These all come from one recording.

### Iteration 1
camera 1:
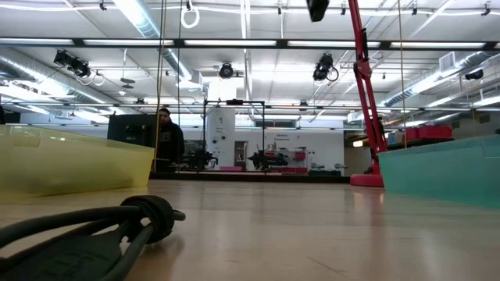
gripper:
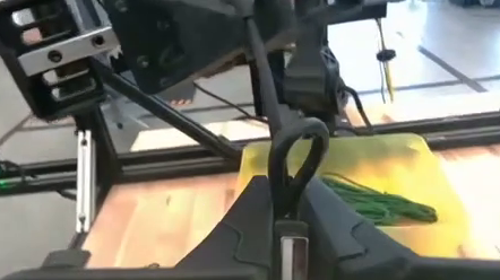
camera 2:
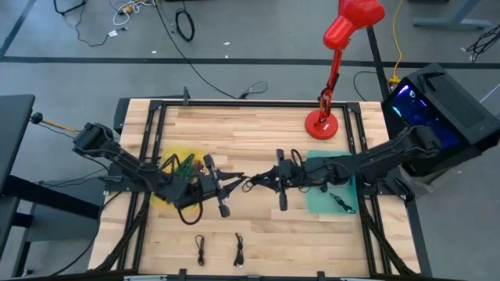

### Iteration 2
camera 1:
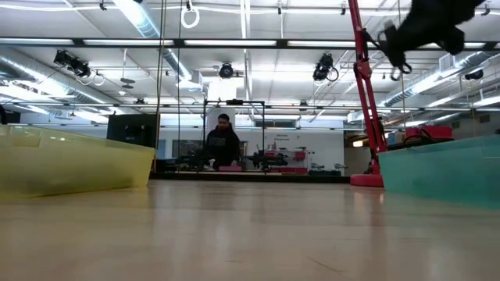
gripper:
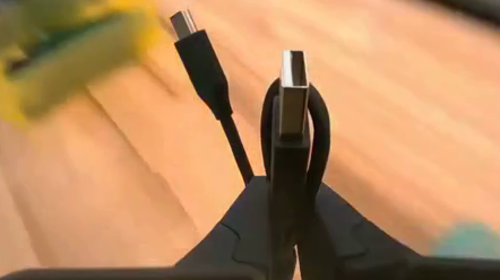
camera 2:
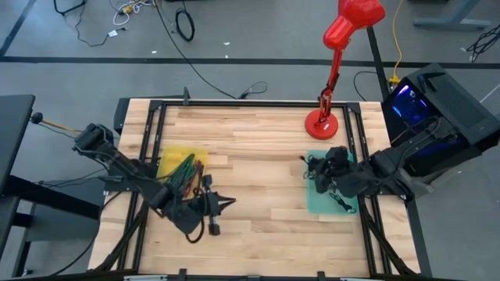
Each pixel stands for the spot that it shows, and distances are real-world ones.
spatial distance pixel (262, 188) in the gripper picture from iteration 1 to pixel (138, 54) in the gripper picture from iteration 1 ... 9.7 cm.
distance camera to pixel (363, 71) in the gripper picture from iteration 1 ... 298.8 cm.
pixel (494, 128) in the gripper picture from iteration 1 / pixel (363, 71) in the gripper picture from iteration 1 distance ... 250.3 cm.
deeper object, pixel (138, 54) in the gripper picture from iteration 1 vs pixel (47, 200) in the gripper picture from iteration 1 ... Pixel (47, 200) in the gripper picture from iteration 1.
